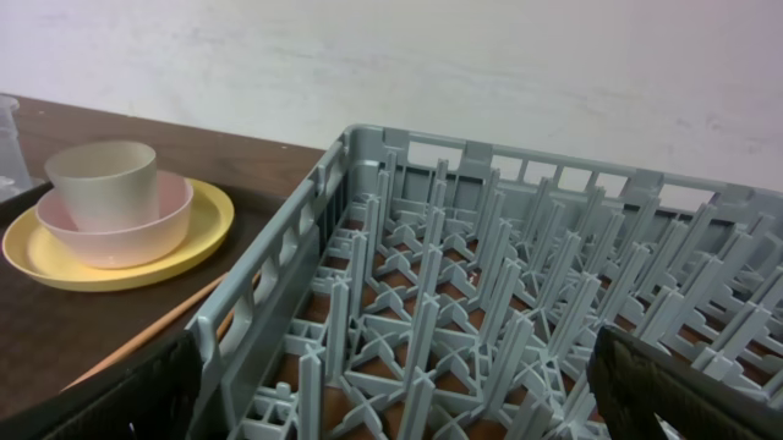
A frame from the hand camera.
I want to know how far the white cup is from the camera. I need it in m. Tell me briefly. Answer: Somewhere near 0.293m.
So how far away from us is the pale pink bowl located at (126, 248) in this picture (m)? Tell me briefly. Answer: Maybe 0.324m.
Looking at this frame, should the TCP go left to align with the white cup? Answer yes or no. Answer: yes
In the photo, does the pale pink bowl appear to the left of the hand? Answer yes or no. Answer: yes
